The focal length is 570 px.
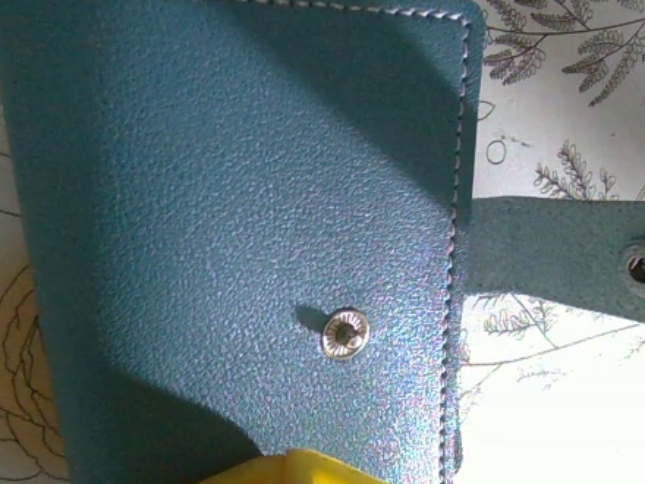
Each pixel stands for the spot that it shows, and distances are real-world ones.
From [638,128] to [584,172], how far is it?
1.01 inches

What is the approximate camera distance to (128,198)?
0.072 meters

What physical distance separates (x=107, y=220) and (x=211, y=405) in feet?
0.101

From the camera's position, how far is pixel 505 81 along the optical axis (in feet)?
0.441

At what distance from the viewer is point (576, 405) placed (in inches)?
6.43

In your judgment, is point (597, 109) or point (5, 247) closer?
point (5, 247)

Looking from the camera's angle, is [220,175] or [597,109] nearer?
[220,175]

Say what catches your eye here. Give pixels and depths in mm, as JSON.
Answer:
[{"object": "holder", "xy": [242, 213], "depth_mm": 80}]

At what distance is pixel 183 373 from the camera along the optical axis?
0.260 feet

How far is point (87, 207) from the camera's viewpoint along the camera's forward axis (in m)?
0.071

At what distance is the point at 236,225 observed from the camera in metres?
0.080

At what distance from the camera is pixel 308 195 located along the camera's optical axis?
3.35 inches

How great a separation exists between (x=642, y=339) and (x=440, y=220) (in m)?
0.116

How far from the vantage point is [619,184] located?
163mm

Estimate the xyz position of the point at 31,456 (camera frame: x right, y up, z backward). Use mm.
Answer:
(-46, -34, -84)

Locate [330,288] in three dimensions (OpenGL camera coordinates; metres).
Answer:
(0.001, -0.007, -0.089)

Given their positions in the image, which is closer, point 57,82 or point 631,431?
point 57,82

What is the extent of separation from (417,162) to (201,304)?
4.1 cm
